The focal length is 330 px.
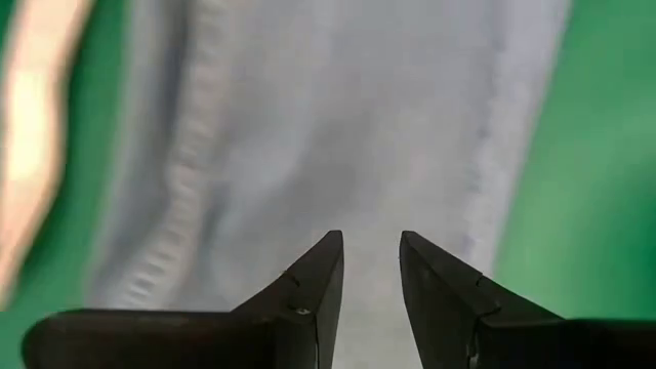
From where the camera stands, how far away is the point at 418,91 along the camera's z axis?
198 mm

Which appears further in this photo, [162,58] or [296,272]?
[162,58]

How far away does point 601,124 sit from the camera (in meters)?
0.224

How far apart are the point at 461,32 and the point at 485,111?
50 mm

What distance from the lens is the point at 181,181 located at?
17.5cm

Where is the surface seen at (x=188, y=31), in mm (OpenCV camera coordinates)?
(-75, -83, 174)

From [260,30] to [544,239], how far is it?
21.9 centimetres

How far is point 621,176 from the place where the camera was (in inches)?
8.95

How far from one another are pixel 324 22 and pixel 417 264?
0.154 meters

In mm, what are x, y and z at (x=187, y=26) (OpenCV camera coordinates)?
(-76, -85, 174)

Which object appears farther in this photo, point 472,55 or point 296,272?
point 472,55

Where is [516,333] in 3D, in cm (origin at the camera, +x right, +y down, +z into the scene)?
(2.6, 2.0, 4.6)

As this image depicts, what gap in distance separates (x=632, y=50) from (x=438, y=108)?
15.3 centimetres

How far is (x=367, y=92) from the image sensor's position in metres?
0.192

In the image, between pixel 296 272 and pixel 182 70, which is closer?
pixel 296 272

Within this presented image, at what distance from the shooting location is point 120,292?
171 millimetres

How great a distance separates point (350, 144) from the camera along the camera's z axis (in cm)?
19.2

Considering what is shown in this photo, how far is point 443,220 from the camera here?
0.668 feet

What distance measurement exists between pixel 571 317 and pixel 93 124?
0.312m

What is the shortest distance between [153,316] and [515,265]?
0.229m

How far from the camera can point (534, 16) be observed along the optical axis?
0.211 meters
